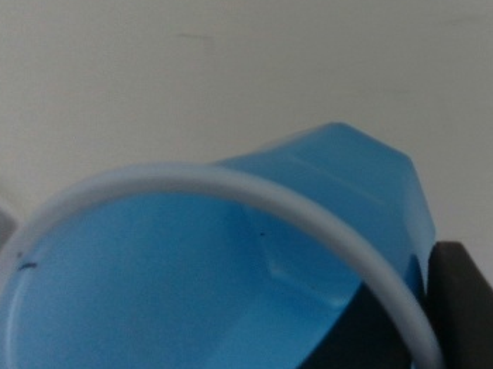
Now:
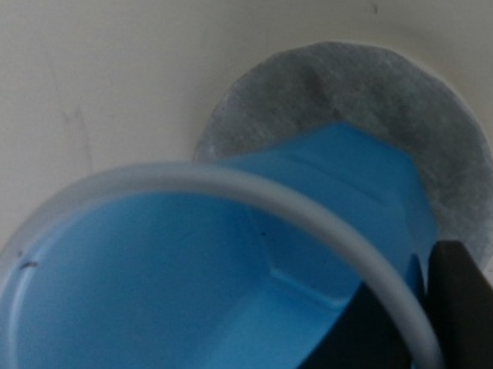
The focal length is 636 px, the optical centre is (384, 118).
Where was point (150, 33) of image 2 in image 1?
out of view
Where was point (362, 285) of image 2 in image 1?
on the gripper
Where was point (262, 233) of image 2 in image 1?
moved
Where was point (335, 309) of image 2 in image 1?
on the gripper
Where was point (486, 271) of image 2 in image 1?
on the gripper
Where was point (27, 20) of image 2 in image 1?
out of view
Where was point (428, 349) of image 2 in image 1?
on the gripper
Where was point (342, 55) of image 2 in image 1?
out of view
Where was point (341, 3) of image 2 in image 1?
out of view
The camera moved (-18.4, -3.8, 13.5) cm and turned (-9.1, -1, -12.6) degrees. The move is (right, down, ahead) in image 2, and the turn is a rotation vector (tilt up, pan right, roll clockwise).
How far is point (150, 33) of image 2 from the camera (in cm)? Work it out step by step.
In image 1: out of view, so can't triangulate
Estimated depth ~ 18.9 cm
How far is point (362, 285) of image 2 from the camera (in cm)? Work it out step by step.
In image 1: it moves with the camera, so can't triangulate
Estimated depth ~ 9.7 cm
